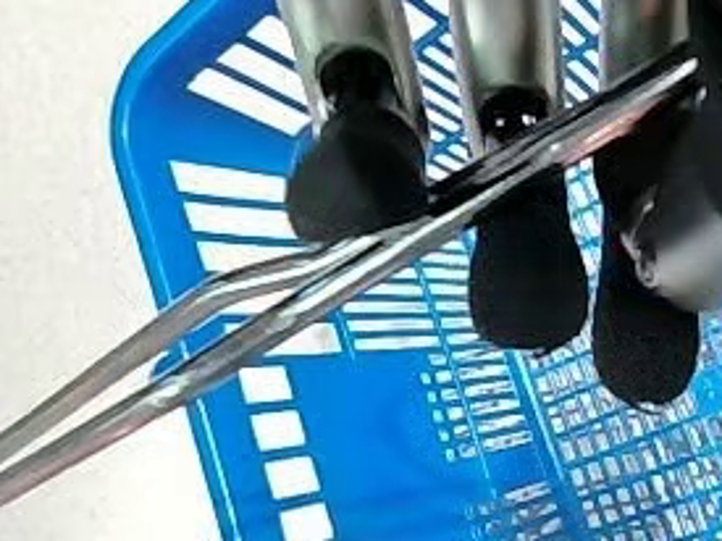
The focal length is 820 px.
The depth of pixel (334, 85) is 0.123 metres.
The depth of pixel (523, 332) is 0.122 metres.
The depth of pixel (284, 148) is 0.372 metres.
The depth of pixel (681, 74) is 0.112 metres.
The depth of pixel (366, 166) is 0.115 metres.
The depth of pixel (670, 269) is 0.101 metres.
